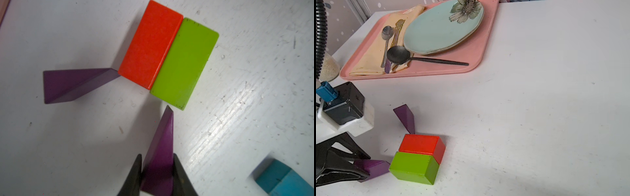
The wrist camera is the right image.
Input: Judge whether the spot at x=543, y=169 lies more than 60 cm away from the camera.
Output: nope
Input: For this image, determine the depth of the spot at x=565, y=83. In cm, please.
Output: 35.1 cm
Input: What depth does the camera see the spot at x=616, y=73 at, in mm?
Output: 342 mm
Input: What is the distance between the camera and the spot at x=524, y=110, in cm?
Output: 33.8 cm
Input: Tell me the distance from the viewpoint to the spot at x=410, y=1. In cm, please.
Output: 71.1 cm
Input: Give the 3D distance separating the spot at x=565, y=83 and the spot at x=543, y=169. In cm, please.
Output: 13.8 cm
